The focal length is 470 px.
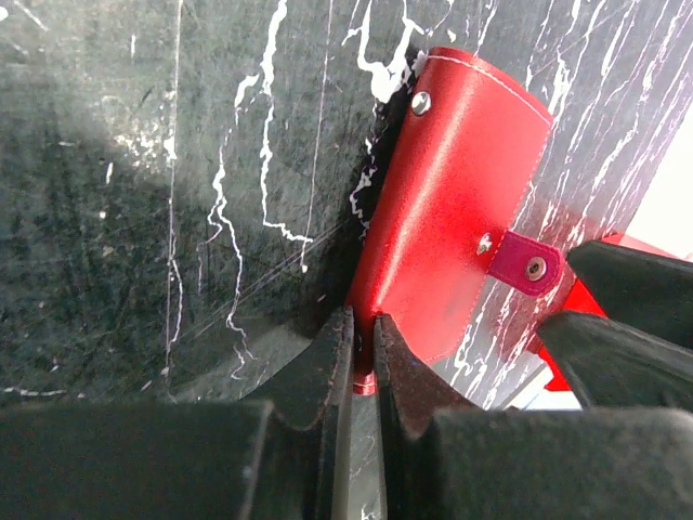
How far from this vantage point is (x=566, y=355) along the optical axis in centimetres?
14.1

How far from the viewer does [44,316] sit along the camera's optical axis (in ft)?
0.306

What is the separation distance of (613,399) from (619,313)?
2.31 inches

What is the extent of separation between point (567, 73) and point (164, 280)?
0.669 ft

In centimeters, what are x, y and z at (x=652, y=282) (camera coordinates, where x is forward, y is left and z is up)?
(17.1, -11.6, -0.8)

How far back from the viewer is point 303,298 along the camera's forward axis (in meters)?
0.151

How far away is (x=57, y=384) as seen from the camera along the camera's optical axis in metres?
0.102

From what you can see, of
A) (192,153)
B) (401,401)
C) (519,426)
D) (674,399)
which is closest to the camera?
(519,426)

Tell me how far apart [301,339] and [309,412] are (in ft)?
0.291

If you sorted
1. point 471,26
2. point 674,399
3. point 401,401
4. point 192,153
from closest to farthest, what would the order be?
point 401,401, point 192,153, point 674,399, point 471,26

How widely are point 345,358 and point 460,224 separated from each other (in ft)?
0.231

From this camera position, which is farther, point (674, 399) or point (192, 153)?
point (674, 399)

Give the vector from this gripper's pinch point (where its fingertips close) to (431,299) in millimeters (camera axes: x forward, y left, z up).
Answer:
(12, -24, 5)

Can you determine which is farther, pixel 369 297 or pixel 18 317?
pixel 369 297

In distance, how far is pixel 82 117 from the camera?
0.267 feet

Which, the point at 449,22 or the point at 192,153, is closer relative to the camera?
the point at 192,153

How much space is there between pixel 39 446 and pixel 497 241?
167 millimetres

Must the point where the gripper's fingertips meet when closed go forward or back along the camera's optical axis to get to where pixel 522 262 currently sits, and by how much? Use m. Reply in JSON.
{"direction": "forward", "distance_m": 0.029}

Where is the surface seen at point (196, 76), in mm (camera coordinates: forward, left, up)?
(92, 29, 36)

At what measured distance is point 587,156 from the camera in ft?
0.990

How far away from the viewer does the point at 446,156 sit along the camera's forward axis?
0.438ft

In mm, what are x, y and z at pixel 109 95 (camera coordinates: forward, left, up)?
(83, 41, 28)

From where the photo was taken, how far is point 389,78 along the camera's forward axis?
0.131 meters

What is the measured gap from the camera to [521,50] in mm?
175

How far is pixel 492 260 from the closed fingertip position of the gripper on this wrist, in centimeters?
6.4

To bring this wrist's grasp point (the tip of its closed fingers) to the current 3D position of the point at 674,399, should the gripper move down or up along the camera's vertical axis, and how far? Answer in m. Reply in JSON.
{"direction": "down", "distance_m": 0.020}

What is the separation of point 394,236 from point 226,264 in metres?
0.047
